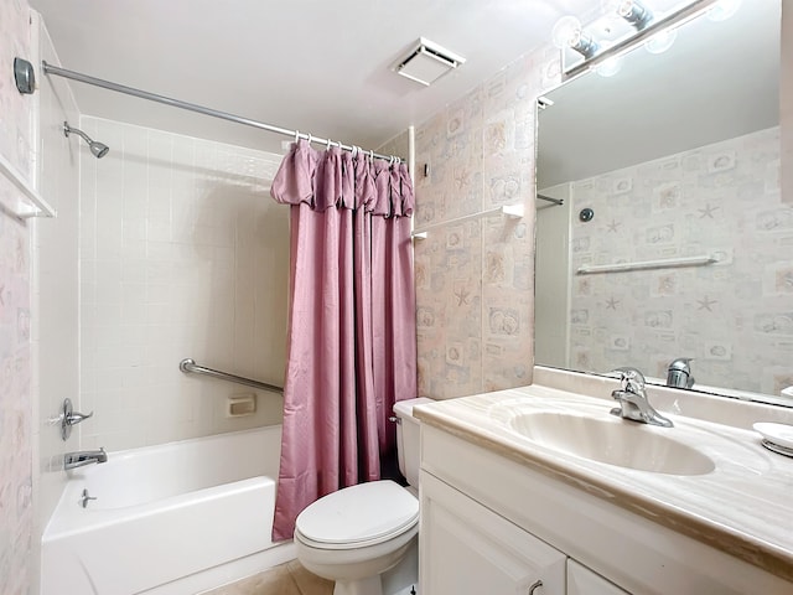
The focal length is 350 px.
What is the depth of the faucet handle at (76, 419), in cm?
151.6
